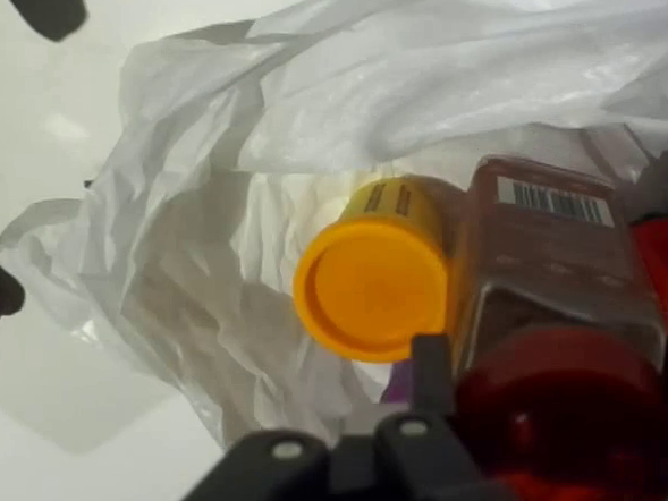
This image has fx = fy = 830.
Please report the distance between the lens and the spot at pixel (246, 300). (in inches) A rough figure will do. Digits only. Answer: 12
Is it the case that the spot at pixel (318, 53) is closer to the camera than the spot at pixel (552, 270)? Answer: No
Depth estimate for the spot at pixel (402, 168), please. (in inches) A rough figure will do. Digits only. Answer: 12
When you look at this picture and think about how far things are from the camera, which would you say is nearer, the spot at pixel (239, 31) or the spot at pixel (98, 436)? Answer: spot at pixel (239, 31)
